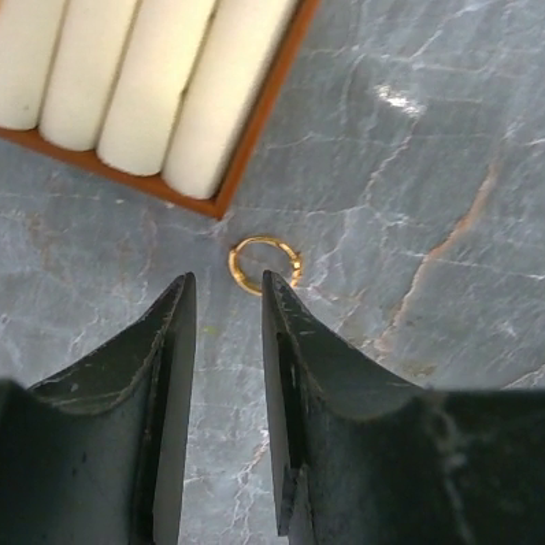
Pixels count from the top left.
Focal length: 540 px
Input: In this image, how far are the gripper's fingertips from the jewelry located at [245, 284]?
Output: 0.018 metres
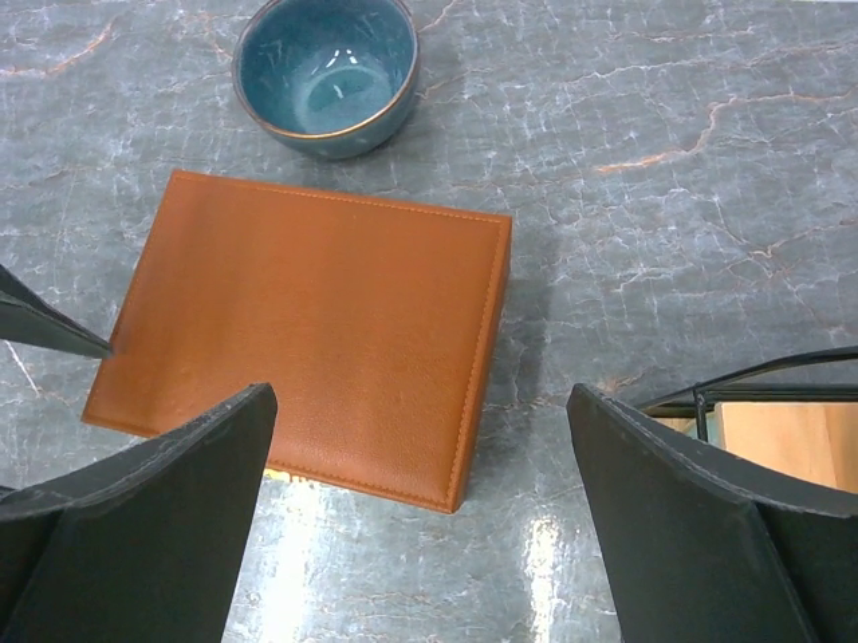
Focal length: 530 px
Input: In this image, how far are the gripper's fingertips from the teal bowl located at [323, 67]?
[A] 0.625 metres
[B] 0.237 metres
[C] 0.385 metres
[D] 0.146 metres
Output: [C]
